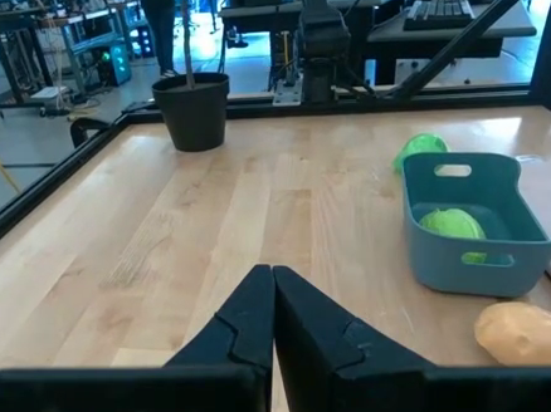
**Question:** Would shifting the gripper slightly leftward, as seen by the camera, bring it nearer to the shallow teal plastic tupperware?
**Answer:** no

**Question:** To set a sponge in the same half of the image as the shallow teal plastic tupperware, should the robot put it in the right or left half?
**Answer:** right

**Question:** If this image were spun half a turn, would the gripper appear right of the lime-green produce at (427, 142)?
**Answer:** yes

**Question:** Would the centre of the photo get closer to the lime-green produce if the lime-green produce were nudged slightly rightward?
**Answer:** no

